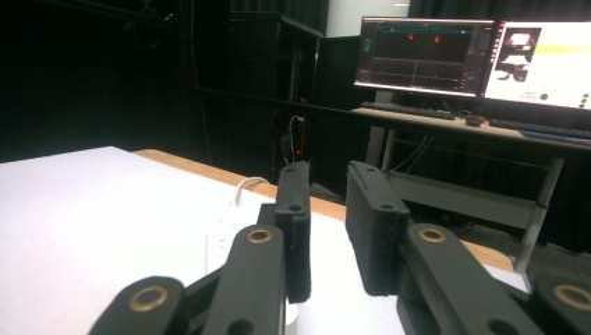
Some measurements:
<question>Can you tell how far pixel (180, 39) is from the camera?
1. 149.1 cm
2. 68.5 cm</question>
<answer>1</answer>
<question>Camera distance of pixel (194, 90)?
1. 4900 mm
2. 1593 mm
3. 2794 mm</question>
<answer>2</answer>
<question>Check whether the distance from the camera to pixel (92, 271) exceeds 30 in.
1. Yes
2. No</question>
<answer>2</answer>
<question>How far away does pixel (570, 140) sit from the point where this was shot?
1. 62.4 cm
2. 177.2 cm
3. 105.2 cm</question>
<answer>3</answer>
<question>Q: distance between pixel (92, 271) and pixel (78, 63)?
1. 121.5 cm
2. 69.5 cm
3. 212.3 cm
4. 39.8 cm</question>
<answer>1</answer>
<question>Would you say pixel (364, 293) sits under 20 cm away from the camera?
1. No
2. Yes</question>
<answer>1</answer>
